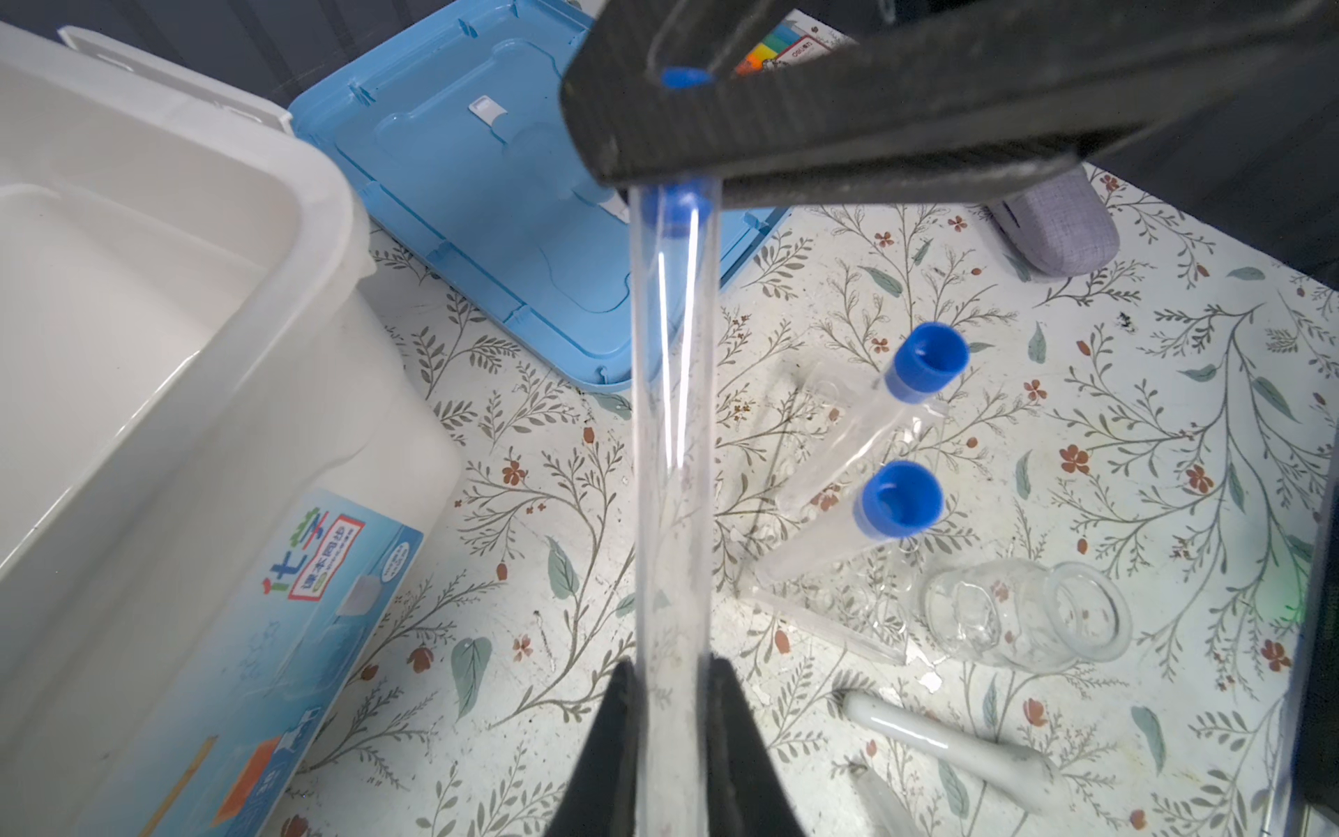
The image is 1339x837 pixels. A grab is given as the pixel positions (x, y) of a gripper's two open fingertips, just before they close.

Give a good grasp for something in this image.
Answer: [[1005, 534], [1051, 700]]

